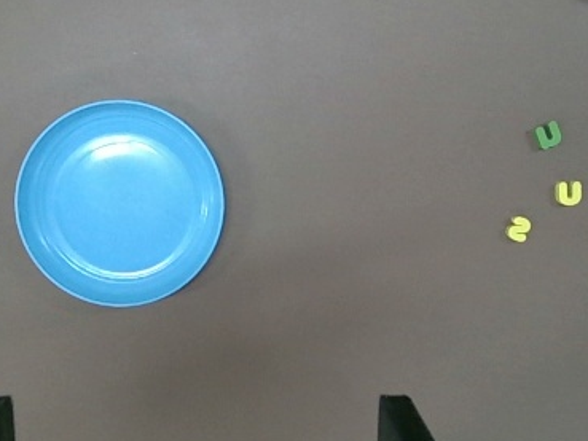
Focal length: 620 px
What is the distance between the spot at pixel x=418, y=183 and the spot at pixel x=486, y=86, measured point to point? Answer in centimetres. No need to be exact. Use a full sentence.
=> Between the spot at pixel x=418, y=183 and the spot at pixel x=486, y=86, the distance is 12 centimetres.
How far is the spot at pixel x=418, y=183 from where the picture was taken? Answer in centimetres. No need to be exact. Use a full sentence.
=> From where the picture was taken, the spot at pixel x=418, y=183 is about 63 centimetres away.
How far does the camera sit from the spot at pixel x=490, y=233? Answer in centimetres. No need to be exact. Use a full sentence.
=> Looking through the camera, the spot at pixel x=490, y=233 is about 65 centimetres away.
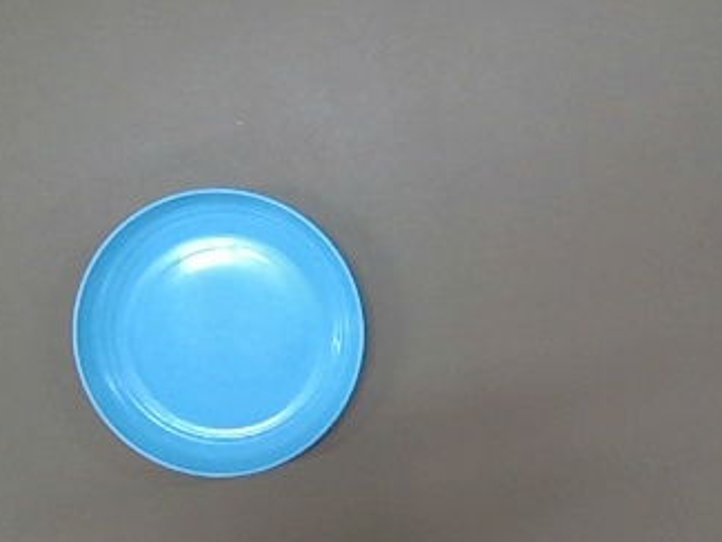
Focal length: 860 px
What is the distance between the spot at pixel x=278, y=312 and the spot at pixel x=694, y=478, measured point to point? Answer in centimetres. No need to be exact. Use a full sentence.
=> Between the spot at pixel x=278, y=312 and the spot at pixel x=694, y=478, the distance is 33 centimetres.
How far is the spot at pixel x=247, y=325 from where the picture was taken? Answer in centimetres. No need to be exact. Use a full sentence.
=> From where the picture was taken, the spot at pixel x=247, y=325 is about 61 centimetres away.
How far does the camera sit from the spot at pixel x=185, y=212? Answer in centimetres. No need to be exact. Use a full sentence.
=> Looking through the camera, the spot at pixel x=185, y=212 is about 60 centimetres away.
